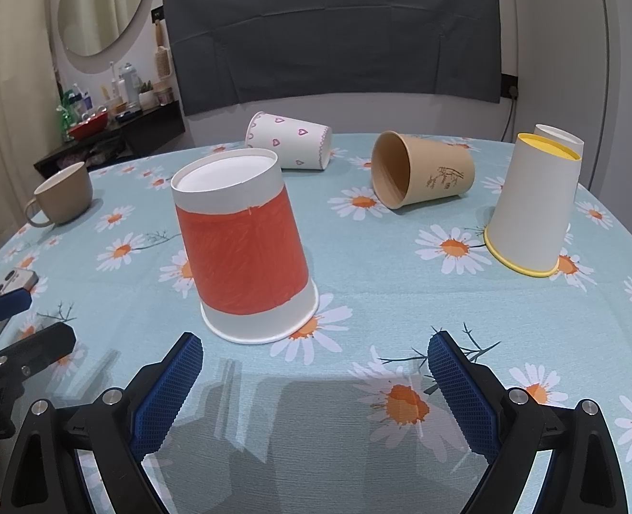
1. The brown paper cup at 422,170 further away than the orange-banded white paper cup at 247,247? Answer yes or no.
yes
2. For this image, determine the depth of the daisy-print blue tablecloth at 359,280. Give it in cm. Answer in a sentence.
In camera coordinates, the daisy-print blue tablecloth at 359,280 has a depth of 19.5 cm.
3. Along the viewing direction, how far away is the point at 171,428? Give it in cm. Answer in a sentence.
The point at 171,428 has a depth from the camera of 11.8 cm.
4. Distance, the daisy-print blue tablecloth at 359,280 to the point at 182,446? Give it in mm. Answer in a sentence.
The direct distance between the daisy-print blue tablecloth at 359,280 and the point at 182,446 works out to 147 mm.
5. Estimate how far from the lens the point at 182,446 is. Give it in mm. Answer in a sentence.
Relative to the camera, the point at 182,446 sits at a depth of 111 mm.
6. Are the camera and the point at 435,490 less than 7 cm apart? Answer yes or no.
no
